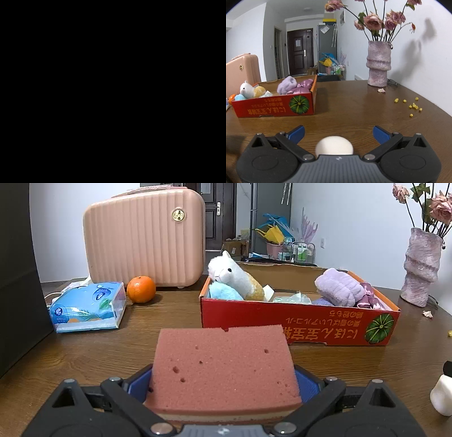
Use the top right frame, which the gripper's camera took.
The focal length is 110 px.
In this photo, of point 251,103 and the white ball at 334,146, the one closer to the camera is the white ball at 334,146.
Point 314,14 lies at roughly ten feet from the camera.
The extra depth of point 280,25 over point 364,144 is eight feet.
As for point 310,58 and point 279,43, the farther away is point 310,58.
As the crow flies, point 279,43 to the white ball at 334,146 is fourteen feet.
